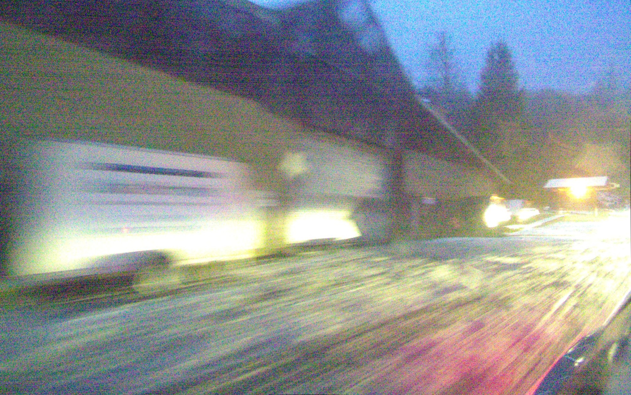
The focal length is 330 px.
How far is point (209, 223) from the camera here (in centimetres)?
600

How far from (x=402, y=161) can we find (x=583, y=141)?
32.6 m

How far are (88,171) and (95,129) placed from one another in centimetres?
223

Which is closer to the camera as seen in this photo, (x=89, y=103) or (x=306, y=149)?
(x=89, y=103)

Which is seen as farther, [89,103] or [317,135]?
[317,135]

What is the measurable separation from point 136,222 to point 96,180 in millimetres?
812

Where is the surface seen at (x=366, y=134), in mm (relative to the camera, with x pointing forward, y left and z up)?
(12814, -2157, 2244)

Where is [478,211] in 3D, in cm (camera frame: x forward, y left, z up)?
(1595, -819, -82)

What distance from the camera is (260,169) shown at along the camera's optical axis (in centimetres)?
933

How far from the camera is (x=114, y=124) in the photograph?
677 centimetres

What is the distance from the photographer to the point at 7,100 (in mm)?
5638

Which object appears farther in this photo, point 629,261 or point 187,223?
point 629,261

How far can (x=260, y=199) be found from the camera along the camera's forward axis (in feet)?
30.7

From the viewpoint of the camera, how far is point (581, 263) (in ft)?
23.7

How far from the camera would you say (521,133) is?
92.8 feet

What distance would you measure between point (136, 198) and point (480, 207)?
613 inches

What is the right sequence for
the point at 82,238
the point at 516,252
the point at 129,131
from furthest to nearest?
the point at 516,252 → the point at 129,131 → the point at 82,238

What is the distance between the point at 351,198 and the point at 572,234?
28.9 feet

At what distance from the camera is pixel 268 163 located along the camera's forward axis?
949cm

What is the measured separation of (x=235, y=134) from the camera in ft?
28.8

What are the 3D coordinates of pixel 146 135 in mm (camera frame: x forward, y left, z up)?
(7199, 3639, 1233)

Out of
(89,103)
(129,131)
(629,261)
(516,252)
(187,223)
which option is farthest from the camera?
(516,252)

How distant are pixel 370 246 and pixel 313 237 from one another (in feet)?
6.56
